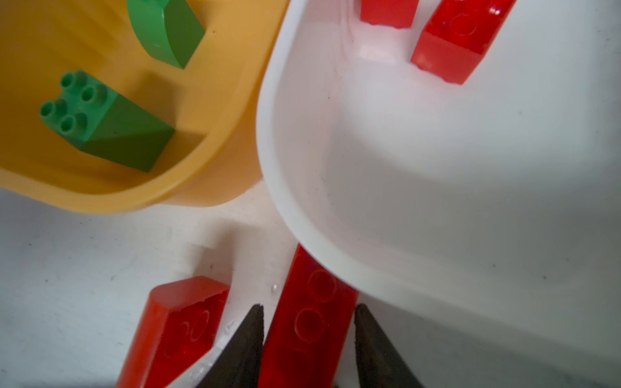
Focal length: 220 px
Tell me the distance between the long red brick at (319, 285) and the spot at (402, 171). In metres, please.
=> That's roughly 0.072 meters.
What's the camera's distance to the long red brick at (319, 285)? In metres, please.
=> It's roughly 0.097 meters from the lens.
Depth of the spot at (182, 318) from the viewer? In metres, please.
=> Roughly 0.090 meters from the viewpoint.
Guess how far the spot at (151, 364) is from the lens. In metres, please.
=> About 0.077 meters from the camera.
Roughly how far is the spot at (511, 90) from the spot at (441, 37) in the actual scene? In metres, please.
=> About 0.054 meters, straight-line.
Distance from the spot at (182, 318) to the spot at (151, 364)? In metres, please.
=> Roughly 0.016 meters in a straight line.
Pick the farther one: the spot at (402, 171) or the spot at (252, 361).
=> Probably the spot at (402, 171).
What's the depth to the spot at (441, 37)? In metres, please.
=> That's 0.108 meters.
